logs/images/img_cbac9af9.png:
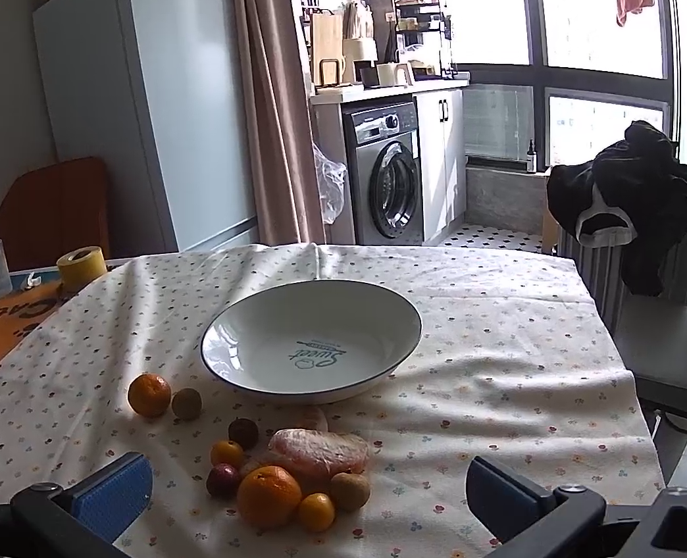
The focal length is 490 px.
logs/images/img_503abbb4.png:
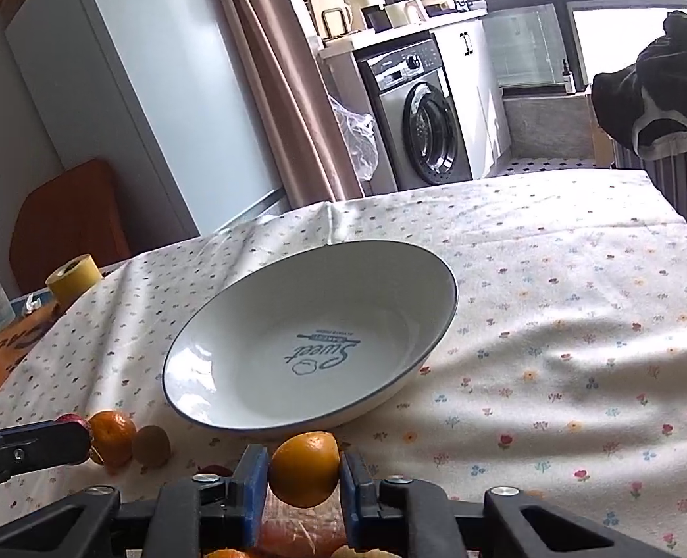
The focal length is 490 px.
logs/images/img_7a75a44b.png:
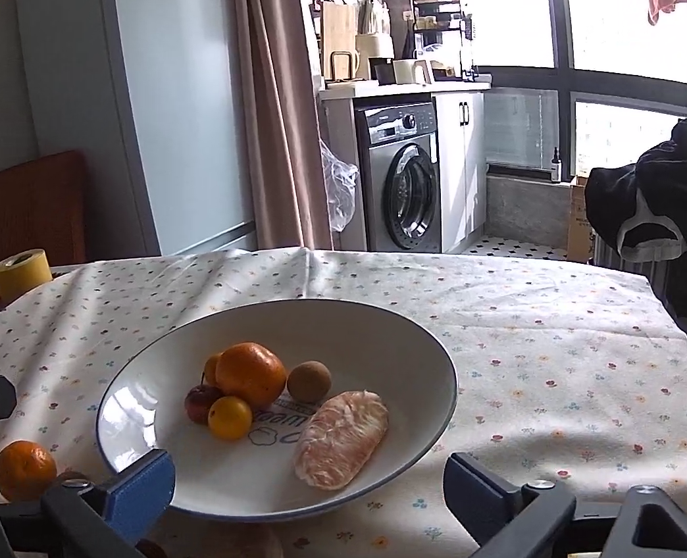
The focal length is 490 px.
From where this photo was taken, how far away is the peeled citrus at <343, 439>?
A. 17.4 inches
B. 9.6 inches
B
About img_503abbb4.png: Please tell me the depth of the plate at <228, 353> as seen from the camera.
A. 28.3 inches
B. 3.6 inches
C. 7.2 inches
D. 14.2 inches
D
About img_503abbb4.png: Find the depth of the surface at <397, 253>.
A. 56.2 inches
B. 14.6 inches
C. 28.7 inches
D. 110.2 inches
B
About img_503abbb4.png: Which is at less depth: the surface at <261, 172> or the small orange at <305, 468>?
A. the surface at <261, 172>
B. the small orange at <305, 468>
B
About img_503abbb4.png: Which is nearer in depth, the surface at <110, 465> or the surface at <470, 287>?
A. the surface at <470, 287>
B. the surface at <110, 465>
B
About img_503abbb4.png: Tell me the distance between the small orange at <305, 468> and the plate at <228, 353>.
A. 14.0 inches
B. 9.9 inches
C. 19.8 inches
B
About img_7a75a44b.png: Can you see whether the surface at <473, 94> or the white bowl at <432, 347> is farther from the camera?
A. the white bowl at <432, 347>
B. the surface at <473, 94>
B
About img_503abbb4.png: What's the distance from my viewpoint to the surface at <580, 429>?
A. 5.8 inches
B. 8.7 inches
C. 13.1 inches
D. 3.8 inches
B
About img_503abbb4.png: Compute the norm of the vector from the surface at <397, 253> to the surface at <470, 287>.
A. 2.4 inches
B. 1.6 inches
A
